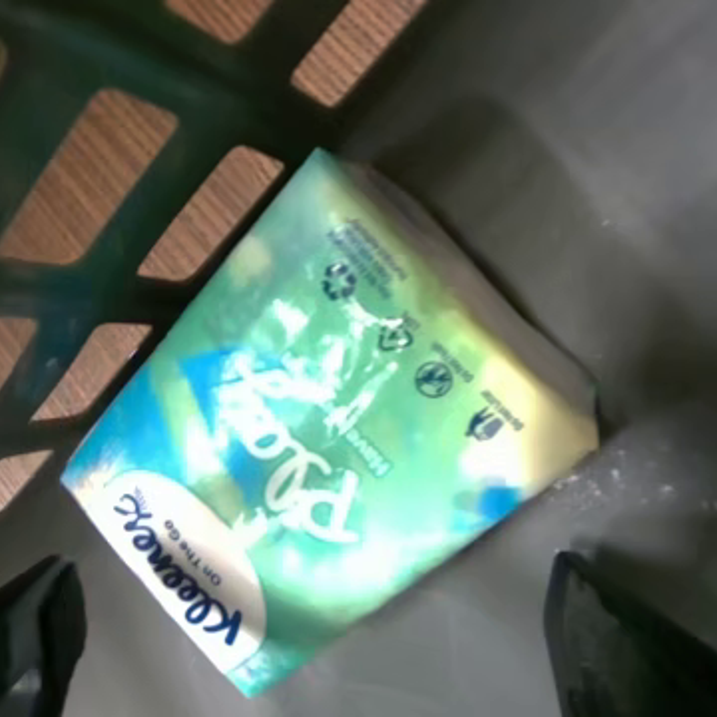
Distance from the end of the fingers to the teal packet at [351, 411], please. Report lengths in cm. 2.9 centimeters
